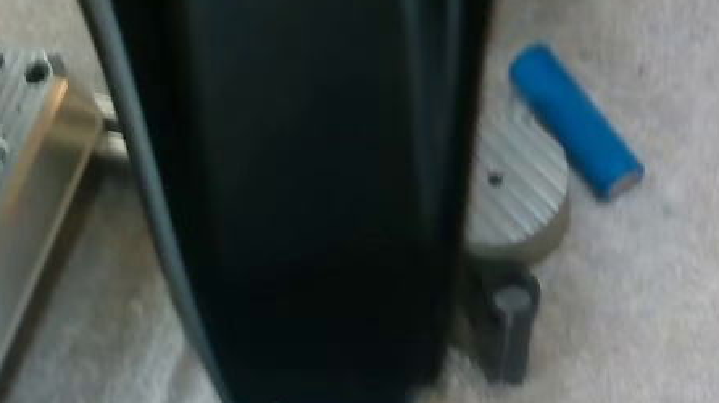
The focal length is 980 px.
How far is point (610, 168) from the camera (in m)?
0.340
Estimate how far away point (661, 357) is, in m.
0.328
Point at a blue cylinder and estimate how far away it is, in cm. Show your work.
Location: (600, 155)
Edge pixels: (520, 53), (626, 189)
Size in pixels = √((626 - 520)² + (189 - 53)²) = 172 px
True size ≈ 6.5 cm
Distance from the camera = focal length × true size / size in pixels = 980 × 6.5 / 172 = 37.0 cm
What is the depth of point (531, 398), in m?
0.336
